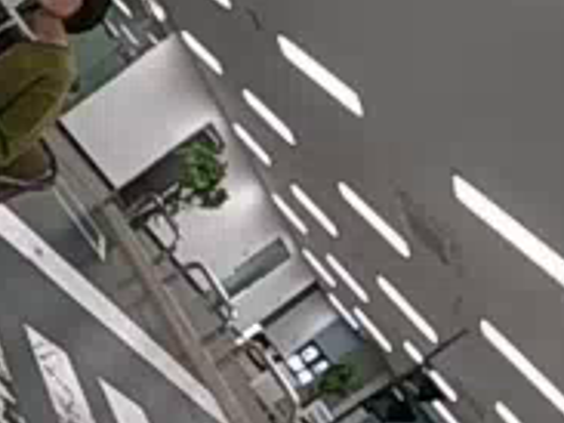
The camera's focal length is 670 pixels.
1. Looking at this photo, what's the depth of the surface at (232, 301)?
around 309.4in
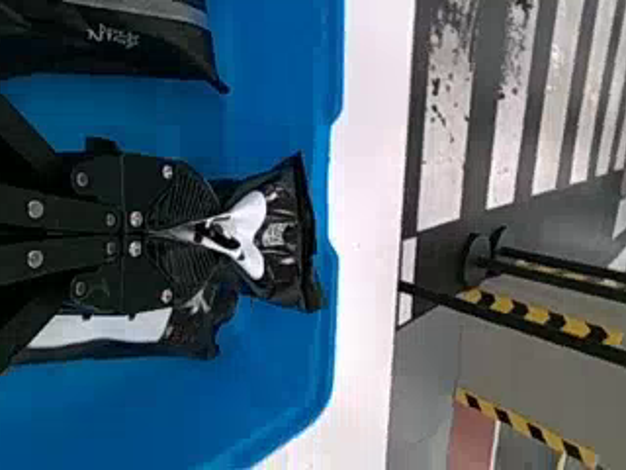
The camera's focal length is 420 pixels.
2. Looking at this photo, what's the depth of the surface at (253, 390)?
around 11.6in
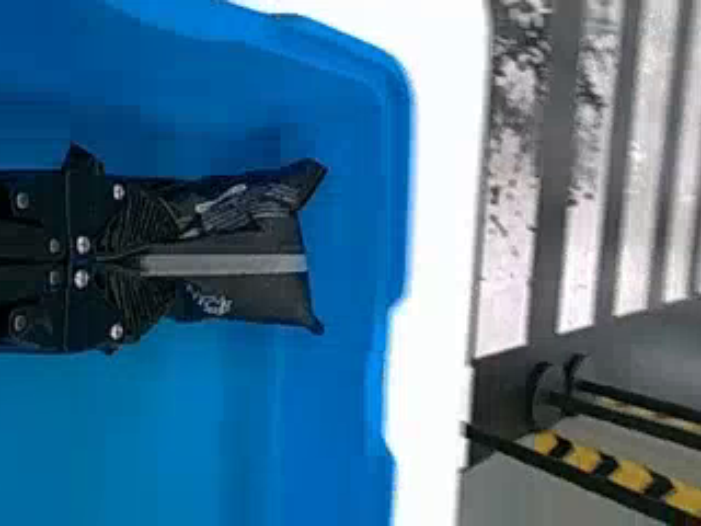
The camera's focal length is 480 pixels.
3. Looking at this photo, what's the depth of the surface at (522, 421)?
around 86.4in
